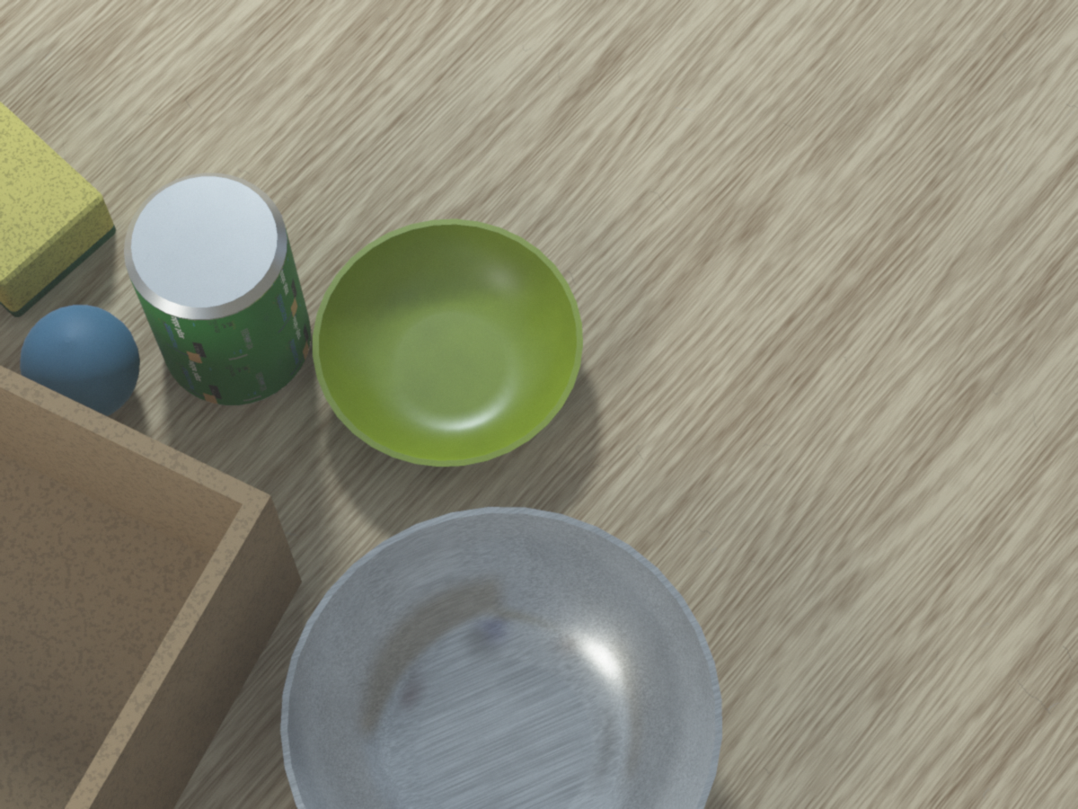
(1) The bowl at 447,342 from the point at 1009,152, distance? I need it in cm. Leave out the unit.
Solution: 30.5
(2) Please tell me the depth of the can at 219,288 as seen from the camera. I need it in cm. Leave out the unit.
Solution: 101.4
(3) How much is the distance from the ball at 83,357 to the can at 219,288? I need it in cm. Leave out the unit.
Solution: 9.1
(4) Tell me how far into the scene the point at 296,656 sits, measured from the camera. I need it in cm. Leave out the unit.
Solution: 100.1
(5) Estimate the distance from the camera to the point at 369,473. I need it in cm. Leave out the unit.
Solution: 109.7
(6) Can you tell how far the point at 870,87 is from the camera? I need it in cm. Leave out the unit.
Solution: 117.4
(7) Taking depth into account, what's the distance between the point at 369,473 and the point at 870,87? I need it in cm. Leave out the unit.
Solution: 33.1
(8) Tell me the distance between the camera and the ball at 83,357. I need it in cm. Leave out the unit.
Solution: 106.2
